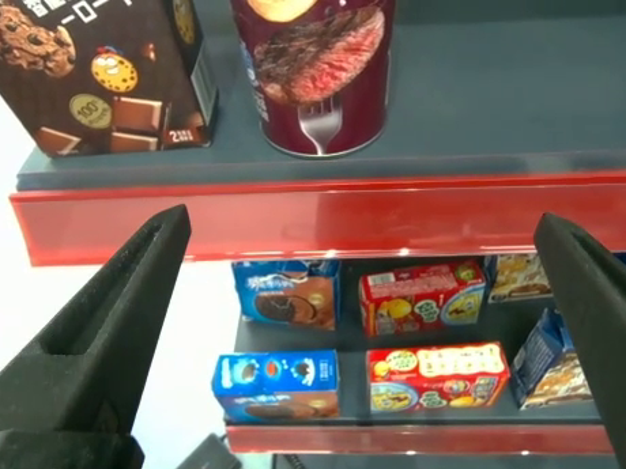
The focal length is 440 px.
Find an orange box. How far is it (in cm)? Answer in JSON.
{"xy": [430, 378], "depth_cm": 47.7}
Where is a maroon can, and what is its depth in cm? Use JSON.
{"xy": [316, 41], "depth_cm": 17.1}
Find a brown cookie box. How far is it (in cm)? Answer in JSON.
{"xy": [95, 63], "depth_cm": 18.7}
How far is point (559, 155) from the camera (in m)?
0.206
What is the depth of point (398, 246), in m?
0.223
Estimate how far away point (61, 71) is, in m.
0.189
